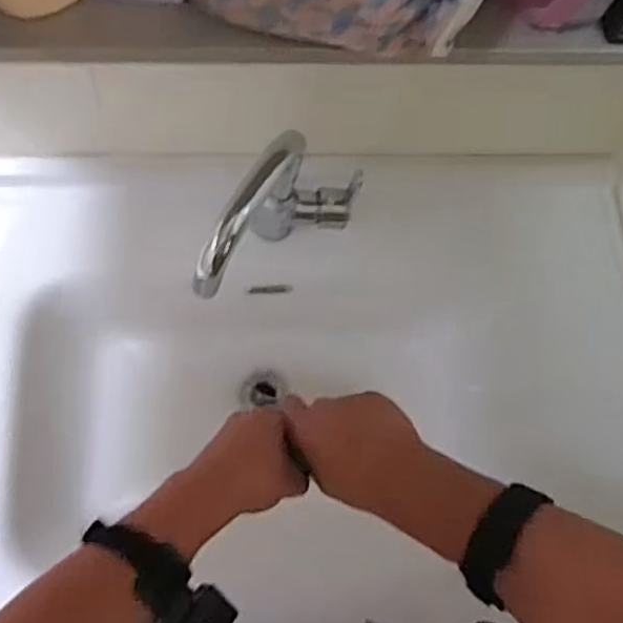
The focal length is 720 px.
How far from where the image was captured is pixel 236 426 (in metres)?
0.58

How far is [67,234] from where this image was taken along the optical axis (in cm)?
79.8

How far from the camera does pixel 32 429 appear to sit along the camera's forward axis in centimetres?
77.2

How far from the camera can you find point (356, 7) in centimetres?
37.4

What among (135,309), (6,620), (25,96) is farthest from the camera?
(135,309)

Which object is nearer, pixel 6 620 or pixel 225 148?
pixel 6 620

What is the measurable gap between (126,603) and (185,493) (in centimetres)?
8.9

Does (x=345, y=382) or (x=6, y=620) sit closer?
(x=6, y=620)

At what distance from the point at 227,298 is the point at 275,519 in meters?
0.27

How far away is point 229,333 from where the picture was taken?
913mm

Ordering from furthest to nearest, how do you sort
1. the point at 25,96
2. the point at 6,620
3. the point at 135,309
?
the point at 135,309 > the point at 25,96 > the point at 6,620

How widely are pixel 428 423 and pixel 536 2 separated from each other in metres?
0.51

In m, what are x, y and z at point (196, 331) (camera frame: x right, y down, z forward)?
(-0.148, 0.023, 0.900)

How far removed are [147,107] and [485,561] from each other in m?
0.63

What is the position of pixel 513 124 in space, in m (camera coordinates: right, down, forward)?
(0.244, -0.235, 0.911)

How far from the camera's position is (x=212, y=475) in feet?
1.76

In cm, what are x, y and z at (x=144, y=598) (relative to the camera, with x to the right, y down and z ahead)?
(-10.7, 17.7, 45.8)

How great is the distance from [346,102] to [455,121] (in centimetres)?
14.3

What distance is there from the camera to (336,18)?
38.3cm

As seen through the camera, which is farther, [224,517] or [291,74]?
[291,74]

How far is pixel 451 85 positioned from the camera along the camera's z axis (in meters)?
0.92

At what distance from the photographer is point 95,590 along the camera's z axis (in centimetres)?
44.6

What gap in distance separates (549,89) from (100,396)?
646 mm
